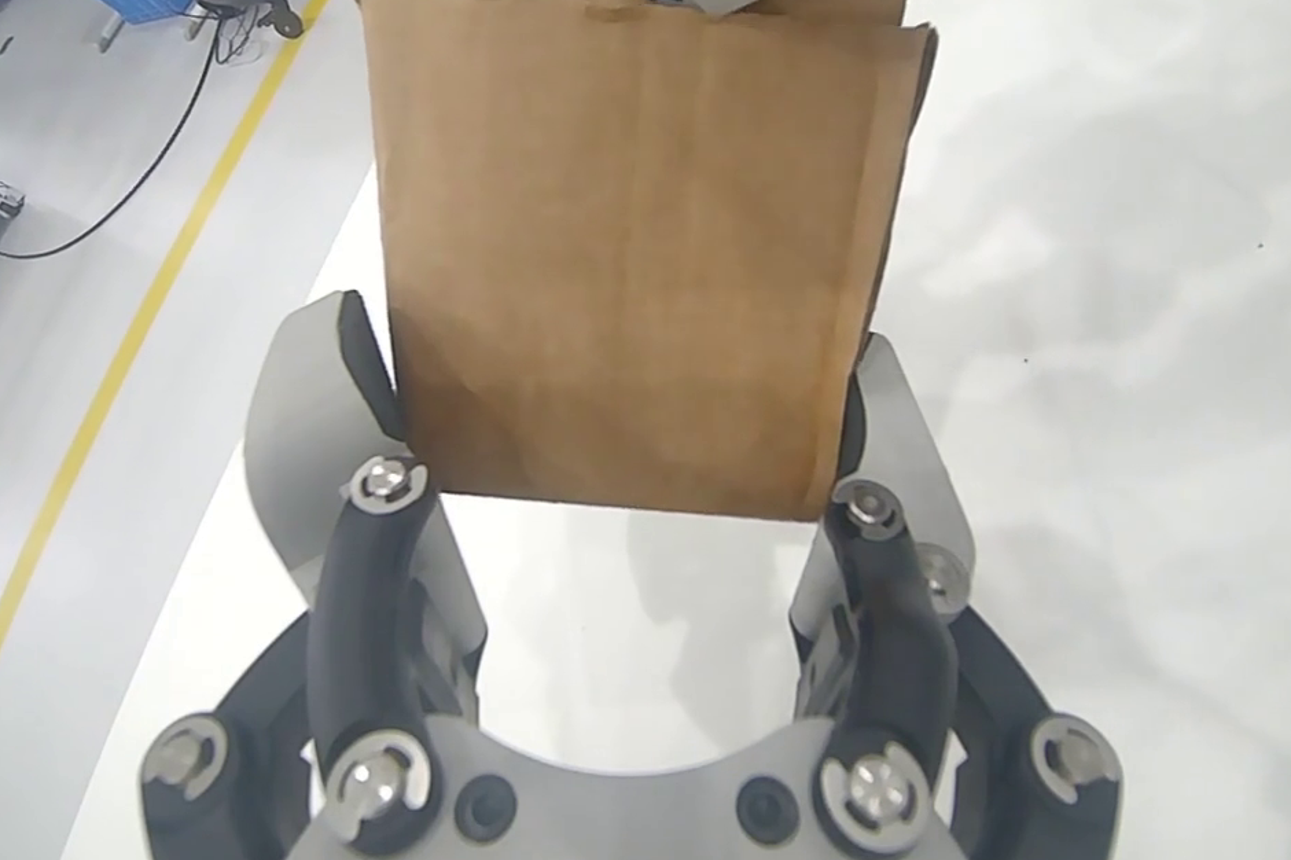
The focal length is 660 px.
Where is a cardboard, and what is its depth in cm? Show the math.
Position in the image: (635, 210)
Edge pixels: (379, 179), (890, 222)
Apparent span = √((890 − 379)² + (222 − 179)²) = 513 px
True span ≈ 8.0 cm
Distance from the camera = focal length × true span / apparent span = 660 × 8.0 / 513 = 10.3 cm
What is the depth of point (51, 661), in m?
1.298
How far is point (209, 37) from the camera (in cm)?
212.5
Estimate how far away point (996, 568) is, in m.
0.178
